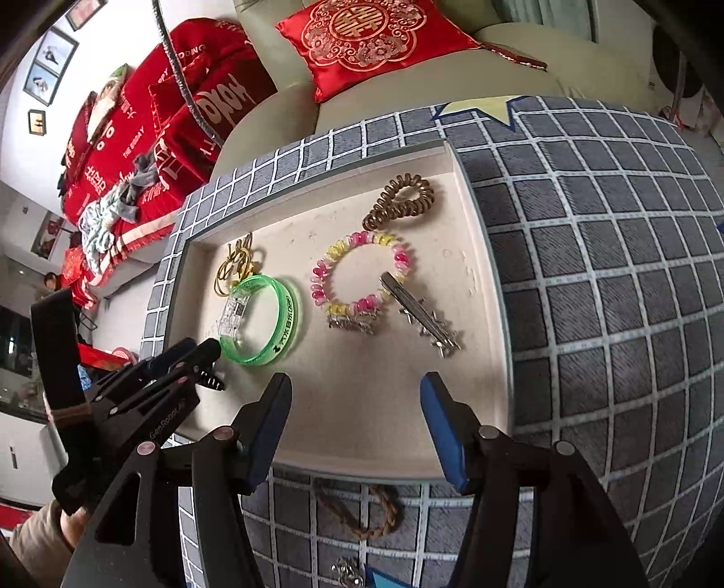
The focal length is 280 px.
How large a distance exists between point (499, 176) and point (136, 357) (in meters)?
1.154

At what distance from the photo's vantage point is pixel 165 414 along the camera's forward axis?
0.121 meters

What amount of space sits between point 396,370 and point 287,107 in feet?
2.138

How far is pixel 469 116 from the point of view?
20.7 cm

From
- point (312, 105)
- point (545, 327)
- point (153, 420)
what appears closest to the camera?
point (153, 420)

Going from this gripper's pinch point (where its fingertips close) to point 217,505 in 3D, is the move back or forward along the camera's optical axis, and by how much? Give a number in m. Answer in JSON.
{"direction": "back", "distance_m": 0.081}

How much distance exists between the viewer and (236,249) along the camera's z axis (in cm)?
25.1

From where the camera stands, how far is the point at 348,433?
167 millimetres

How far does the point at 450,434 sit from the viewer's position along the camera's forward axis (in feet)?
0.255

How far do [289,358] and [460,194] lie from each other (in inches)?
6.95

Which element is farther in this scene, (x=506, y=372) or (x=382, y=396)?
(x=382, y=396)

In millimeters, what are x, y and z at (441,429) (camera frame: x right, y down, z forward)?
(30, 41, 85)

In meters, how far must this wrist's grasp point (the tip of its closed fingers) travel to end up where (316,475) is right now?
0.062

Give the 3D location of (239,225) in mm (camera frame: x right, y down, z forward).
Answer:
(-119, -85, 261)

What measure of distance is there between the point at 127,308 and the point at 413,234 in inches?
92.17

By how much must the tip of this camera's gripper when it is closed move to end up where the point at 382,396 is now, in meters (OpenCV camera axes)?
(0.016, 0.018, 0.036)

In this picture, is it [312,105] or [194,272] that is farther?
[312,105]

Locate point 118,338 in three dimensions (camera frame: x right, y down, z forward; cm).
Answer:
(-190.3, 23.7, 163.0)

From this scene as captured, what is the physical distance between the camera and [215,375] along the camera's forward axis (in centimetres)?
23.1

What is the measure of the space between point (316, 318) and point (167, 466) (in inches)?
5.89

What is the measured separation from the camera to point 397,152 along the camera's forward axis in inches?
7.09

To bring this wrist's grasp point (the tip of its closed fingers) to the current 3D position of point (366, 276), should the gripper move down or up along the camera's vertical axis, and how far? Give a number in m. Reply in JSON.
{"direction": "up", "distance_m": 0.059}

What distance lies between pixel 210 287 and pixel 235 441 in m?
0.243

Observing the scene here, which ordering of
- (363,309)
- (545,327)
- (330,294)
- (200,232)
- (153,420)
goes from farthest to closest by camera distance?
(200,232)
(330,294)
(363,309)
(545,327)
(153,420)

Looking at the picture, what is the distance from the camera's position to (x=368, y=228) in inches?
7.64

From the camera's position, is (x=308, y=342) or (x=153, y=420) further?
(x=308, y=342)

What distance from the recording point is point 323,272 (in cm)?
20.5
